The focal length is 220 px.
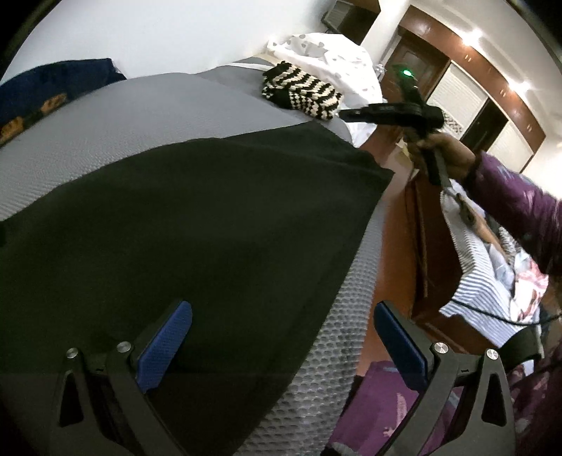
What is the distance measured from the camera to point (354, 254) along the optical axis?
0.603ft

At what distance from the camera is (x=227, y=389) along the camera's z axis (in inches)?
3.45

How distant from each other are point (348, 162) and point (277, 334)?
283 millimetres

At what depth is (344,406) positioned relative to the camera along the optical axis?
107 mm

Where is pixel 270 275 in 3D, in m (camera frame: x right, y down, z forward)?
(-0.007, 0.024, 0.140)

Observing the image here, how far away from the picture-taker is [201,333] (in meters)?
0.10

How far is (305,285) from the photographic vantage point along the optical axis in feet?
0.48

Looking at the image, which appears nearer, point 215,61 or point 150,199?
point 150,199

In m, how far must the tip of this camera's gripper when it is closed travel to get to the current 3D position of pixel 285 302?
0.006

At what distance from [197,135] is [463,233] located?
103.9 centimetres

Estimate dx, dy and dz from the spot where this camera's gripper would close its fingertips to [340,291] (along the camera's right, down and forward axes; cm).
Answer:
(4.5, 0.5, 2.7)

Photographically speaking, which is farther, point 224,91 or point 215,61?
point 215,61

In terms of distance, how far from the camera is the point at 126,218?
0.12 meters

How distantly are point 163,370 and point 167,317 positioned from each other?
0.03 meters

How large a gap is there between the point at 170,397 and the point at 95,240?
0.340ft

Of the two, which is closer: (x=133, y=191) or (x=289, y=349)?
(x=289, y=349)

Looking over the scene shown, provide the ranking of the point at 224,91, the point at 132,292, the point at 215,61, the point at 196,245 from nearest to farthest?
the point at 132,292 < the point at 196,245 < the point at 224,91 < the point at 215,61

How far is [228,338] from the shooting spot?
106 millimetres

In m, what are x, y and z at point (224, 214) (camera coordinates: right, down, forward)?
(-0.043, -0.018, 0.157)

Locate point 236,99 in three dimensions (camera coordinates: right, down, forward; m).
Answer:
(-0.087, -0.274, 0.356)

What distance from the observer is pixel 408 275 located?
3.626ft

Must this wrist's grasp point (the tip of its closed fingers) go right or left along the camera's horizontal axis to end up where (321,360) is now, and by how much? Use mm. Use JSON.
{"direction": "right", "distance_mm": 25}

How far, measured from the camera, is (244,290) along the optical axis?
127 mm

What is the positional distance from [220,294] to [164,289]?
0.03m

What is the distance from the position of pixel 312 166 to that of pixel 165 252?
193 millimetres

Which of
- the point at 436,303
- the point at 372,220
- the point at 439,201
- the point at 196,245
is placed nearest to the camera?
the point at 196,245

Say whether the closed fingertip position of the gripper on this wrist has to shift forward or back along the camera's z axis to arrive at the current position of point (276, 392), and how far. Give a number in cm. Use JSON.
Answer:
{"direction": "back", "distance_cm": 3.6}
